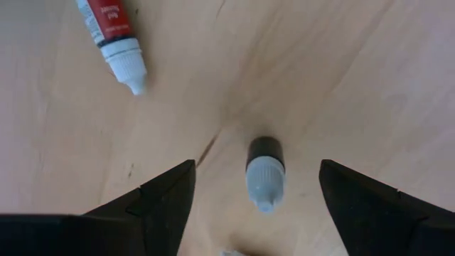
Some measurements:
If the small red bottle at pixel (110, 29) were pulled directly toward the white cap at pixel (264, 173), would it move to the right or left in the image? right
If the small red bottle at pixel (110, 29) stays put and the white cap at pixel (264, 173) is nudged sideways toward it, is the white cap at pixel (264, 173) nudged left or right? left
